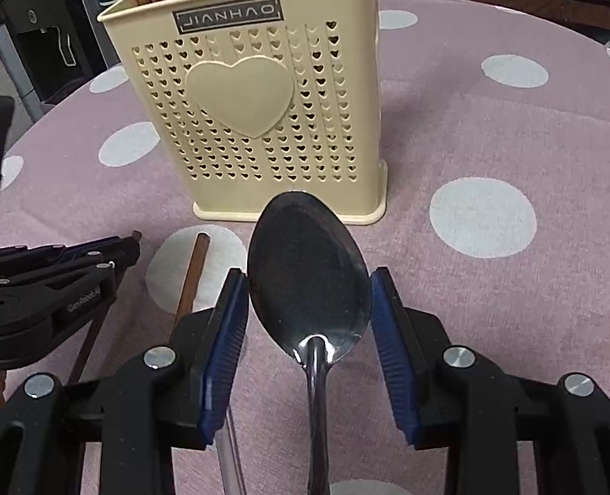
What's the distance to the surface at (398, 19) from the camera position? I need it in centimetres. Answer in JSON.
=> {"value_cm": 45.5}
Measure the straight-line distance from the surface at (66, 291) to the surface at (398, 19). I need it in centimetres. Answer in JSON.
=> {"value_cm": 48.5}
whether the surface at (334, 388) is farther from the viewer than the surface at (72, 342)
Answer in JSON.
=> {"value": false}
Distance between the surface at (334, 388) and the surface at (72, 342) please
I need it in centimetres. Answer in JSON.
=> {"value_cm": 16.9}
is the surface at (66, 291) behind the surface at (277, 184) depth-wise
Answer in JSON.
=> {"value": false}
Please report the distance between the lens and the surface at (146, 60). I need it in centimetres. Answer in JSON.
=> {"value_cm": 18.7}
Please verify whether the lens is less than 50 cm from the surface at (197, 93). Answer in JSON.
=> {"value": true}
